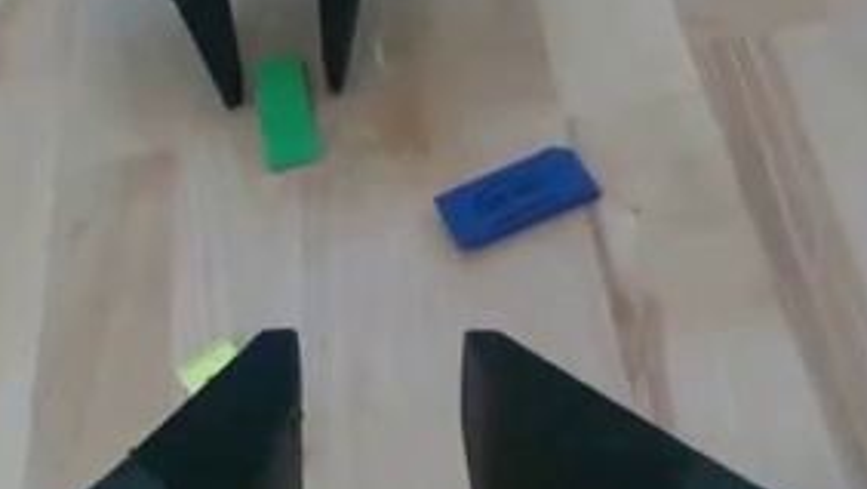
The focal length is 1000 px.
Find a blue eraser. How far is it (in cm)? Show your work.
Position in the image: (542, 186)
Endpoints: (446, 226), (585, 169)
Size in pixels = √((585 - 446)² + (226 - 169)²) = 150 px
True size ≈ 4.8 cm
Distance = focal length × true size / size in pixels = 1000 × 4.8 / 150 = 32.0 cm
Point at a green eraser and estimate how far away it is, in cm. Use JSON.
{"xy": [290, 130], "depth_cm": 36.2}
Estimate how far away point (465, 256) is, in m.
0.319
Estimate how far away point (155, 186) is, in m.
0.365
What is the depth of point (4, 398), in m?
0.331
